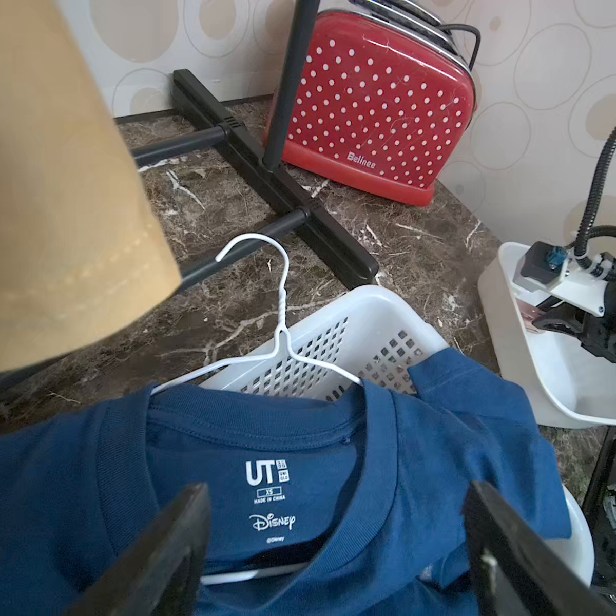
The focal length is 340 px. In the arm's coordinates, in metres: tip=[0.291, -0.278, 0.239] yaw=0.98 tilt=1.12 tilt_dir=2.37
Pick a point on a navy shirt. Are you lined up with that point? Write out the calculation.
Navy shirt: at (338, 482)
Where the gripper would land if lowered vertically: (271, 532)
Error right in the image ≈ 0.036 m
Error up in the image ≈ 0.024 m
Image right, in the arm's axes = (cos(yaw), sin(yaw)) = (cos(0.98), sin(0.98)) = (0.557, 0.830)
Image up, in the arm's axes = (-sin(yaw), cos(yaw)) = (-0.830, 0.557)
Move = error right * image right + error up * image up = 0.036 * (0.557, 0.830) + 0.024 * (-0.830, 0.557) = (0.000, 0.043) m
New position = tip + move = (0.291, -0.278) + (0.000, 0.043) = (0.291, -0.235) m
Length of the move = sqrt(0.000^2 + 0.043^2) = 0.043 m
Lined up (within 0.02 m)? 0.043 >= 0.02, so no
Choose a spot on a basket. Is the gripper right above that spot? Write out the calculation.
Basket: at (365, 332)
Where the gripper would land if lowered vertically: (271, 532)
Error right in the image ≈ 0.085 m
Error up in the image ≈ 0.159 m
Image right, in the arm's axes = (cos(yaw), sin(yaw)) = (cos(0.98), sin(0.98)) = (0.557, 0.830)
Image up, in the arm's axes = (-sin(yaw), cos(yaw)) = (-0.830, 0.557)
Move = error right * image right + error up * image up = 0.085 * (0.557, 0.830) + 0.159 * (-0.830, 0.557) = (-0.085, 0.159) m
New position = tip + move = (0.291, -0.278) + (-0.085, 0.159) = (0.206, -0.119) m
Length of the move = sqrt((-0.085)^2 + 0.159^2) = 0.180 m
Lined up (within 0.02 m)? 0.180 >= 0.02, so no
